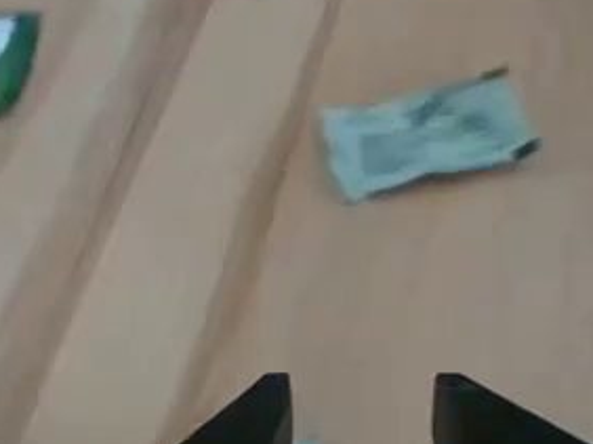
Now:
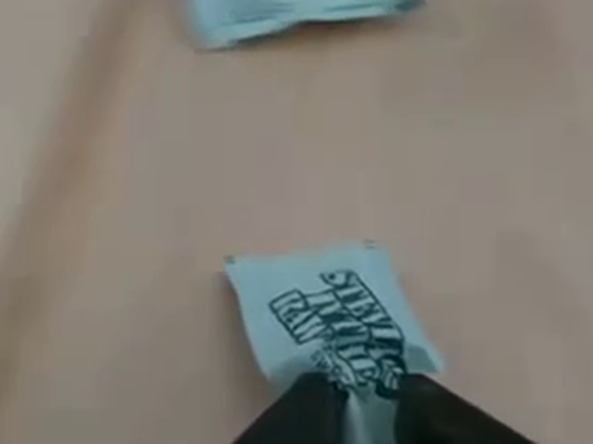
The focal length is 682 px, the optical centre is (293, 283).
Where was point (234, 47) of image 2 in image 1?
[370, 199]
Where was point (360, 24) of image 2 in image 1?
[481, 172]
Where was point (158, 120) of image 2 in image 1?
[304, 270]
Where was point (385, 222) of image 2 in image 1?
[495, 366]
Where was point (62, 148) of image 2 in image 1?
[228, 297]
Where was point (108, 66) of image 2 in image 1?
[265, 221]
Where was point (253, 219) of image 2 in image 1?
[379, 362]
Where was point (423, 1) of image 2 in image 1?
[539, 147]
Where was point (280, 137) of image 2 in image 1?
[406, 284]
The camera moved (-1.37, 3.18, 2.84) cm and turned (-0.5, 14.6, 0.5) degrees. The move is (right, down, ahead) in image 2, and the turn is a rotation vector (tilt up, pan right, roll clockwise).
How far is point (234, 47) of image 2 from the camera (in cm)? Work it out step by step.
Match in image 1: (370, 199)
Lens distortion: small
With the camera's turn undone = (370, 199) rotated by (0.5, -14.6, -0.5) degrees = (194, 193)
Parallax in y = 193 - 47 = 146 px
Pixels from centre = 193 - 283 = -90 px
Depth = (focal length × move down - pixels from centre × move ahead) / parallax = (682 × 3.18 - (-90) × 2.84) / 146 = (2168.76 - (-255.6)) / 146 = 2424.36 / 146 = 16.6 cm
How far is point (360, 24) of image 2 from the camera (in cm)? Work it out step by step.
Match in image 1: (481, 172)
Lens distortion: small
With the camera's turn undone = (481, 172) rotated by (0.5, -14.6, -0.5) degrees = (302, 169)
Parallax in y = 169 - 24 = 145 px
Pixels from centre = 169 - 283 = -114 px
Depth = (focal length × move down - pixels from centre × move ahead) / parallax = (682 × 3.18 - (-114) × 2.84) / 145 = (2168.76 - (-323.76)) / 145 = 2492.52 / 145 = 17.2 cm
